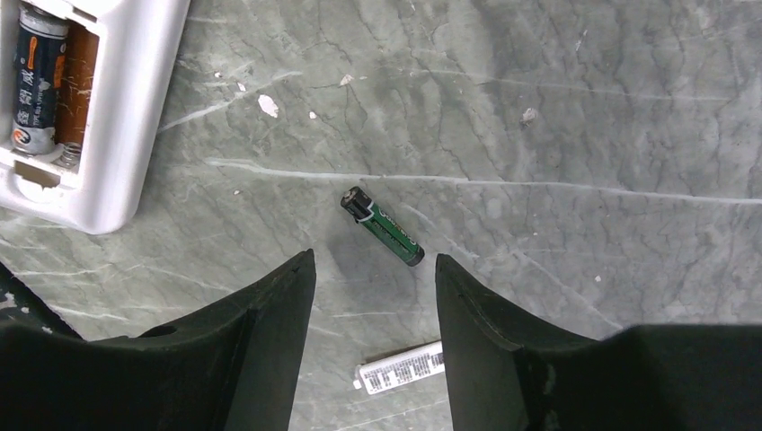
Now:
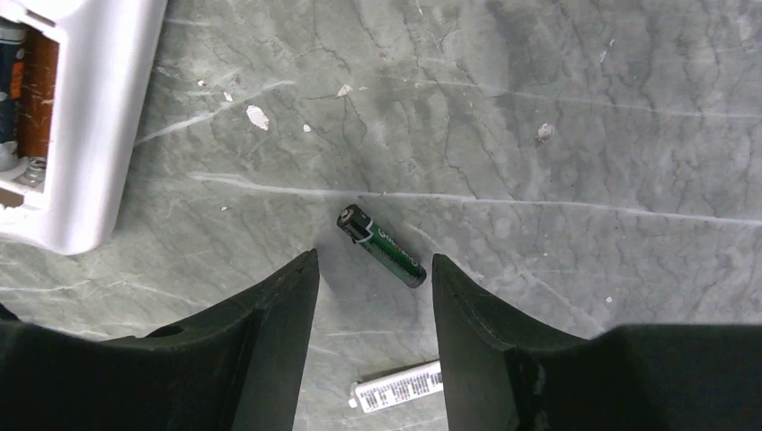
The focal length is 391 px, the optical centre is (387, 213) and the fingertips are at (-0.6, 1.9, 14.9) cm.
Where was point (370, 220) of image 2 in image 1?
[371, 201]
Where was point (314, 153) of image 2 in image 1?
[319, 138]
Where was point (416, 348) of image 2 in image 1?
[417, 329]
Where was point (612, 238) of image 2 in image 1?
[597, 217]
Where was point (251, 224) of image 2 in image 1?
[261, 206]
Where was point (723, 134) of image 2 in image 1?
[693, 116]
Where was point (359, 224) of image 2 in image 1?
[361, 204]
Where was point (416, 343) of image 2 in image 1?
[416, 324]
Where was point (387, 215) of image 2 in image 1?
[387, 197]
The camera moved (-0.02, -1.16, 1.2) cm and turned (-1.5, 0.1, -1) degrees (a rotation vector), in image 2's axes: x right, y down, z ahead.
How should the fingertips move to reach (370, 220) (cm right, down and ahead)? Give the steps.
In image 1: (371, 201)
Lens distortion: small
Without the rotation = (371, 201) rotated by (1.5, -0.1, 1) degrees = (371, 190)
Parallax in y = 190 − 220 = -30 px
Pixels from centre = 190 − 213 = -23 px
Depth = (focal length × move down − pixels from centre × move ahead) / parallax = (391 × (-1.16) − (-23) × 1.2) / (-30) = (-453.56 − (-27.6)) / (-30) = -425.96 / (-30) = 14.2 cm
Right of the camera = (x − centre x) × depth / focal length = (370 − 387) × 14.2 / 391 = -0.6 cm
Down from the camera = (y − centre y) × depth / focal length = (220 − 213) × 14.2 / 391 = 0.3 cm
Offset = (right, down, depth) − fingertips = (-0.6, 0.3, 14.2) − (-0.6, 1.9, 14.9) = (0.0, -1.6, -0.7) cm
Between the fingers? maybe
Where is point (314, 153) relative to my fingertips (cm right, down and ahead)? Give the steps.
In image 1: (319, 138)
Lens distortion: small
Without the rotation = (319, 138) rotated by (1.5, -0.1, 1) degrees = (319, 126)
Parallax in y = 126 − 153 = -27 px
Pixels from centre = 126 − 213 = -87 px
Depth = (focal length × move down − pixels from centre × move ahead) / parallax = (391 × (-1.16) − (-87) × 1.2) / (-27) = (-453.56 − (-104.4)) / (-27) = -349.16 / (-27) = 12.9 cm
Right of the camera = (x − centre x) × depth / focal length = (314 − 387) × 12.9 / 391 = -2.4 cm
Down from the camera = (y − centre y) × depth / focal length = (153 − 213) × 12.9 / 391 = -2.0 cm
Offset = (right, down, depth) − fingertips = (-2.4, -2.0, 12.9) − (-0.6, 1.9, 14.9) = (-1.8, -3.9, -2.0) cm
Between the fingers? no
